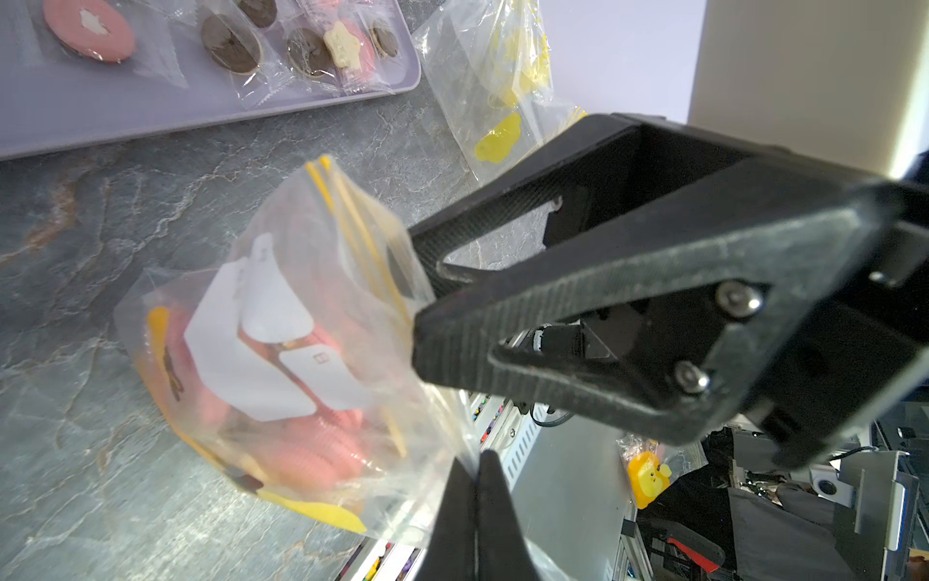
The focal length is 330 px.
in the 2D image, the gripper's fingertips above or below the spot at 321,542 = above
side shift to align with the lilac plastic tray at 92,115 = left: 0.19 m
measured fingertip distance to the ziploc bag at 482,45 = 0.37 m
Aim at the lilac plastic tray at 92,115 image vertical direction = up
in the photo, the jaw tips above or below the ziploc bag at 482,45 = below
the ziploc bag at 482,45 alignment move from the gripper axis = right: 0.01 m and up: 0.14 m
